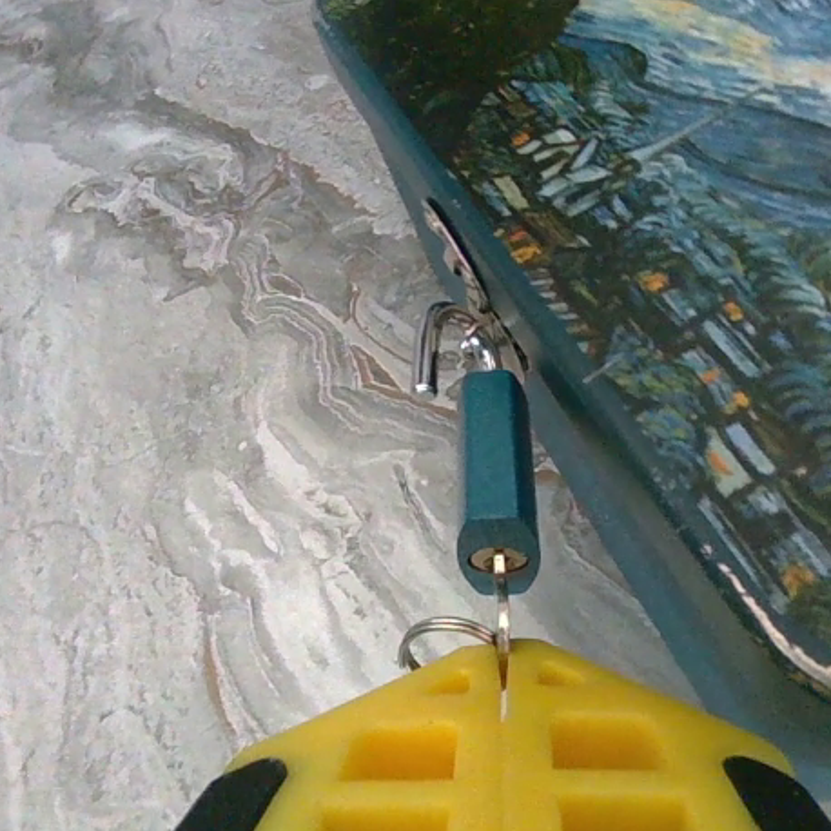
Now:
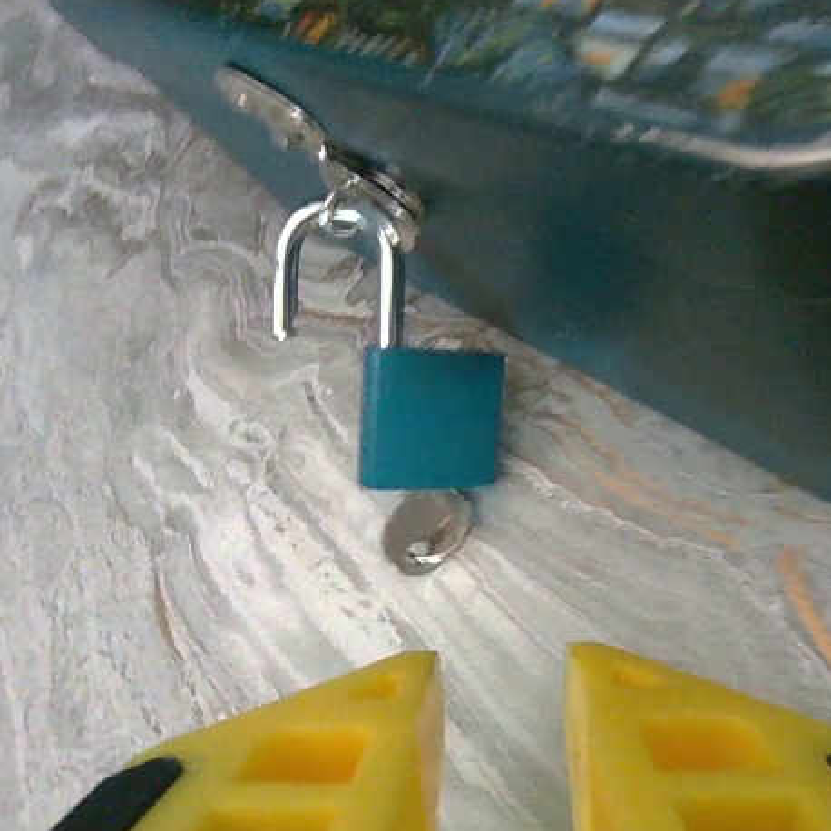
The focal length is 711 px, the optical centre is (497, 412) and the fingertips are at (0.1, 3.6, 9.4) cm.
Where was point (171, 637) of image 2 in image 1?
[222, 707]
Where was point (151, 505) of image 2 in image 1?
[205, 557]
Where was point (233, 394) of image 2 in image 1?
[311, 460]
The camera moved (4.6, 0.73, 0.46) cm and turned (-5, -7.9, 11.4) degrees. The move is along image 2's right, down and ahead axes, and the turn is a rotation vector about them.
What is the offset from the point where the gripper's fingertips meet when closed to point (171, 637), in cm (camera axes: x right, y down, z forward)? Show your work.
In image 1: (222, 707)
Lens distortion: small
Without the rotation = (222, 707) rotated by (5, 7.9, -11.4) degrees = (389, 663)
Shift in x = 389 - 171 = 218 px
Pixels from centre = 389 - 497 = -108 px
Depth = (focal length * move right - pixels from centre * move ahead) / shift = (711 * 4.6 - (-108) * 0.46) / 218 = (3270.6 - (-49.68)) / 218 = 3320.28 / 218 = 15.2 cm
Right of the camera = (x - centre x) * depth / focal length = (171 - 497) * 15.2 / 711 = -7.0 cm
Down from the camera = (y - centre y) * depth / focal length = (637 - 412) * 15.2 / 711 = 4.8 cm
From the fingertips = (right, down, depth) - fingertips = (-7.0, 4.8, 15.2) - (0.1, 3.6, 9.4) = (-7.1, 1.2, 5.8) cm
If I closed now, would that point be between the fingertips? no
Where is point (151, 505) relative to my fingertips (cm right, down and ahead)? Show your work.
In image 1: (205, 557)
Lens distortion: small
Without the rotation = (205, 557) rotated by (5, 7.9, -11.4) degrees = (343, 531)
Shift in x = 343 - 151 = 192 px
Pixels from centre = 343 - 497 = -154 px
Depth = (focal length * move right - pixels from centre * move ahead) / shift = (711 * 4.6 - (-154) * 0.46) / 192 = (3270.6 - (-70.84)) / 192 = 3341.44 / 192 = 17.4 cm
Right of the camera = (x - centre x) * depth / focal length = (151 - 497) * 17.4 / 711 = -8.5 cm
Down from the camera = (y - centre y) * depth / focal length = (505 - 412) * 17.4 / 711 = 2.3 cm
From the fingertips = (right, down, depth) - fingertips = (-8.5, 2.3, 17.4) - (0.1, 3.6, 9.4) = (-8.6, -1.3, 8.0) cm
If I closed now, would that point be between the fingertips? no
